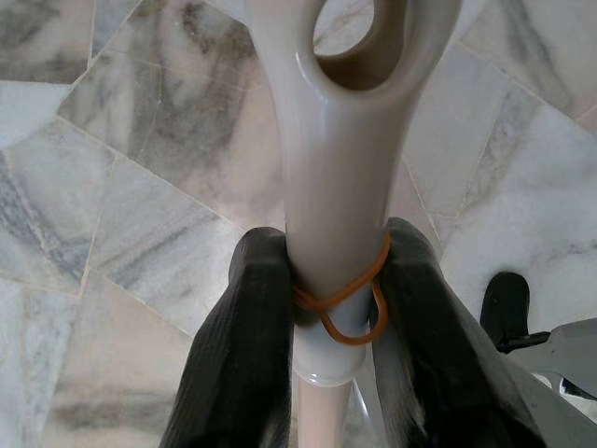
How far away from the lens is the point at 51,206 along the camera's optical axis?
70.9 centimetres

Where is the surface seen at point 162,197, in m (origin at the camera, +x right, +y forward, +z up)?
(-0.251, 0.682, 0.045)

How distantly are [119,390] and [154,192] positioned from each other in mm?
368

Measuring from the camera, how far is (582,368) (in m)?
0.414

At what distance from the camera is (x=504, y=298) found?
654 mm

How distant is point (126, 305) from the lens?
0.689m

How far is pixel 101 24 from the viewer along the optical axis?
0.699 metres

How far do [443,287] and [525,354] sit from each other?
59.9 centimetres

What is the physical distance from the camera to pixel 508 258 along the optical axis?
640 millimetres

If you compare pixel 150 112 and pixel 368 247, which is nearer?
pixel 368 247

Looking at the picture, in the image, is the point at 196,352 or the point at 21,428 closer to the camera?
the point at 196,352

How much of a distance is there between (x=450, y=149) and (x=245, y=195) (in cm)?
36.1

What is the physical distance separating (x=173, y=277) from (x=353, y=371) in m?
0.636

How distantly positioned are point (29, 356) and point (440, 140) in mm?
846

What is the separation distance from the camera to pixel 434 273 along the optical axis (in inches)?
2.87

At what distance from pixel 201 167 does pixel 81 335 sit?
383 mm

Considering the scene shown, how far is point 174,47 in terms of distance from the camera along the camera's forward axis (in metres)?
0.686

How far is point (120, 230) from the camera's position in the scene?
70.0 centimetres

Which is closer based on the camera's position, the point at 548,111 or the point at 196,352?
the point at 196,352

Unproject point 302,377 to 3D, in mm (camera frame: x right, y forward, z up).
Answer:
(0, 108, -44)

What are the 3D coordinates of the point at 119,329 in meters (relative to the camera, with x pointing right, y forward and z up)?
(-0.333, 0.690, -0.196)
